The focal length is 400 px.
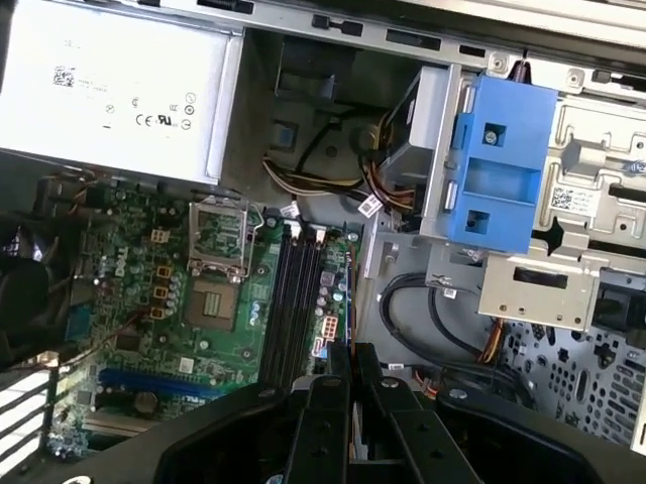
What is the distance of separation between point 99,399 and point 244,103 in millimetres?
288

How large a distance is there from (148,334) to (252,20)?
0.891 feet

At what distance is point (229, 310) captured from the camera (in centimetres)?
34.7

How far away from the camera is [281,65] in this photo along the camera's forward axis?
20.2 cm

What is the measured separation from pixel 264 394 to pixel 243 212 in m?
0.230

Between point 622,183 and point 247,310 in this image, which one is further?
point 247,310

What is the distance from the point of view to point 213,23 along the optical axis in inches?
7.68

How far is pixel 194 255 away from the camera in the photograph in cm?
33.9

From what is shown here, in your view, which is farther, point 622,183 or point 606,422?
point 606,422

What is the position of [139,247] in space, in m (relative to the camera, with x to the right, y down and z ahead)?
(-0.157, 0.001, 0.339)

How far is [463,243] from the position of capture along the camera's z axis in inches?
7.76

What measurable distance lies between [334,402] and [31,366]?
1.059ft

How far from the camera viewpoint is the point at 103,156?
0.201 metres

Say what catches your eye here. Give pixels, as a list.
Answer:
- ram (350, 296)

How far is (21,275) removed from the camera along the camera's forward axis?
243 millimetres

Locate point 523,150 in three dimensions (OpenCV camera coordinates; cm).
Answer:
(9.7, -4.7, 19.3)

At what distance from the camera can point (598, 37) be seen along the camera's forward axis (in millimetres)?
186

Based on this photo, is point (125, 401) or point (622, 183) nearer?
point (622, 183)
